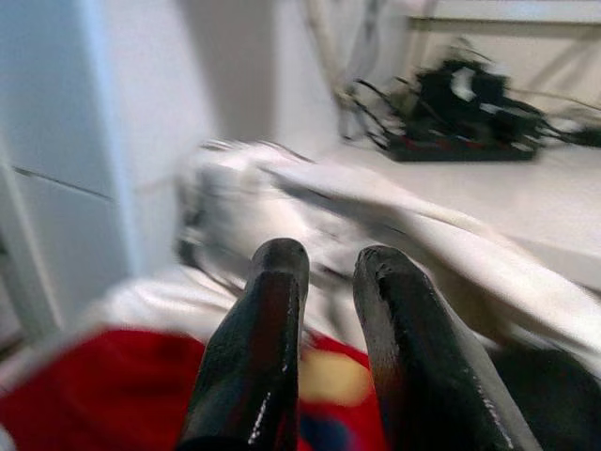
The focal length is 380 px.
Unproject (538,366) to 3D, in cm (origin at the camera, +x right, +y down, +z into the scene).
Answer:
(10.8, 6.6, 17.1)

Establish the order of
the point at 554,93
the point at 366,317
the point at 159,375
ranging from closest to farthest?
the point at 366,317 < the point at 159,375 < the point at 554,93

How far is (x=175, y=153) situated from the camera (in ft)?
1.02

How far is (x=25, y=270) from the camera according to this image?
0.38 metres

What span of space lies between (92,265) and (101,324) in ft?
0.42

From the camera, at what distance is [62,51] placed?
24.1 cm

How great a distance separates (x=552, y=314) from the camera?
0.19 m

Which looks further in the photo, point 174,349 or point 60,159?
point 60,159

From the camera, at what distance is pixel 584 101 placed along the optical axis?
686 mm

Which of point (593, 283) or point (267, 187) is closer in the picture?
point (267, 187)

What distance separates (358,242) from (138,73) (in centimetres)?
19.2

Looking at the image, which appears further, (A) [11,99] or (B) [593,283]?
(B) [593,283]

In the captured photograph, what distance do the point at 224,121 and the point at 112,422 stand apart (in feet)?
0.88

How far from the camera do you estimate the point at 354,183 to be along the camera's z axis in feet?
0.79

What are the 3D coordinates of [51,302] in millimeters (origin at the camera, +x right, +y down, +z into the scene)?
(-263, 85, 397)

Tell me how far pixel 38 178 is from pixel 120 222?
9.4cm

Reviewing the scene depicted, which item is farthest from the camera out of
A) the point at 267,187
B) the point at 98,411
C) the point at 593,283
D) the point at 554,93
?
the point at 554,93

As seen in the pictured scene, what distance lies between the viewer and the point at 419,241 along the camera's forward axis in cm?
22.6

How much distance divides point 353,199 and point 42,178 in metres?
0.26

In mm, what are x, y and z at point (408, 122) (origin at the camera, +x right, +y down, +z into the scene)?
(175, -161, 620)

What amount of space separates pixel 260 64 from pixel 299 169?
0.629 feet

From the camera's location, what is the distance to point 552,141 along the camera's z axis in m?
0.66

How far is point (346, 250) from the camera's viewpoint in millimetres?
254
